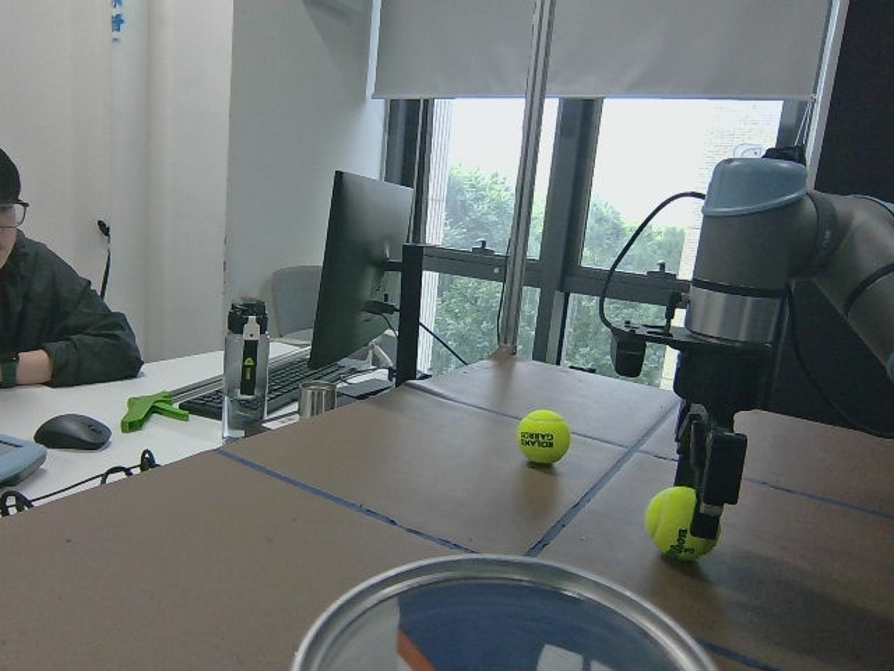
narrower than 3 centimetres, the ball seen at 545,434? Answer: Nope.
